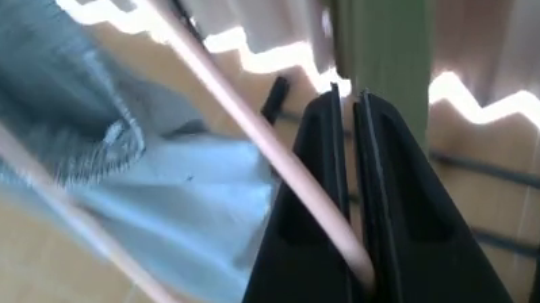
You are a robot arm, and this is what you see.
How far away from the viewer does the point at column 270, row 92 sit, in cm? 115.0 cm
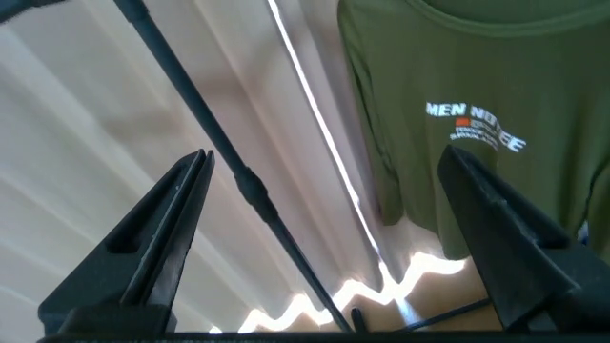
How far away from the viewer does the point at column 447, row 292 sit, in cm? 99.0 cm
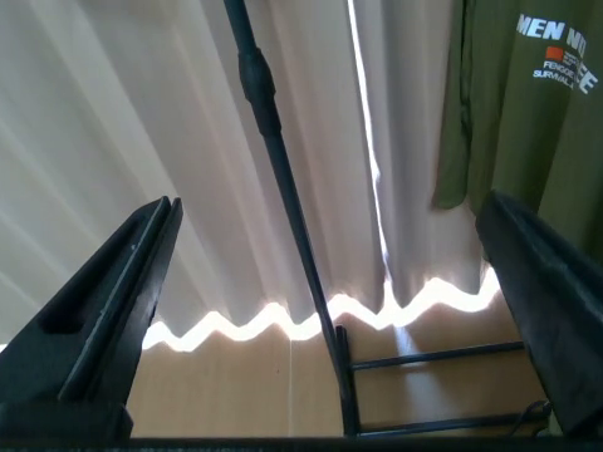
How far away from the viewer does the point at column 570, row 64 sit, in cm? 42.3 cm
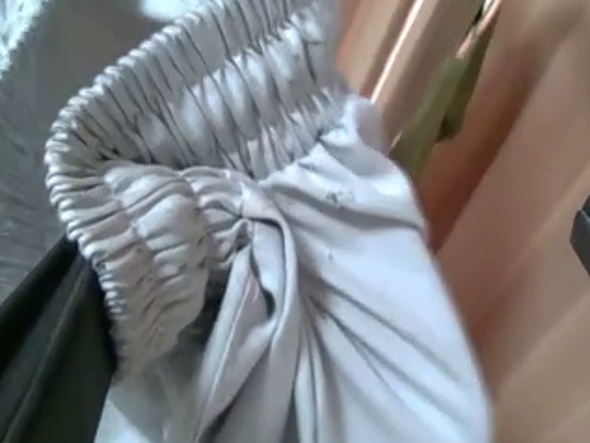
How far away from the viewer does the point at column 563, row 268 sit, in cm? 71.4 cm
